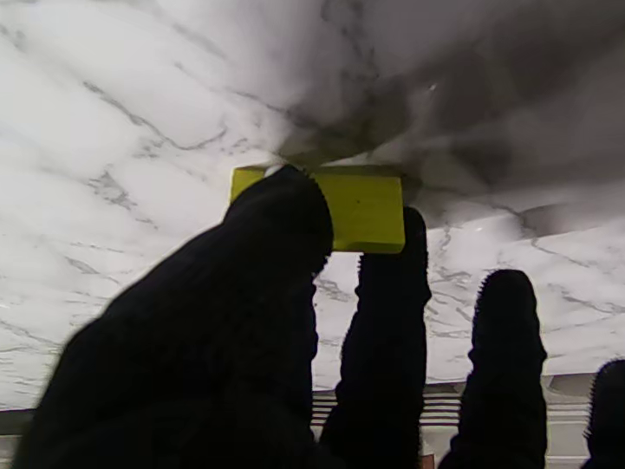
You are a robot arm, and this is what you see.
Of the two, the spot at pixel (116, 246) and the yellow domino at (365, 208), which one is farther back? Answer in JSON.
Answer:
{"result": "spot at pixel (116, 246)"}
Is the spot at pixel (332, 263) or the spot at pixel (256, 23) the nearer one? Answer in JSON.
Answer:
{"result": "spot at pixel (256, 23)"}
For this image, is the camera closer to the spot at pixel (336, 321) or not, when compared with the spot at pixel (260, 244)? Answer in JSON.
Answer:
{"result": false}
What's the depth to the spot at pixel (48, 31), in millimeters? No need to be exact. Answer in JSON.
Answer:
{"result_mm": 86}
Camera distance of the spot at pixel (67, 290), in millimeters? No need to be exact. Answer in JSON.
Answer:
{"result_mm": 213}
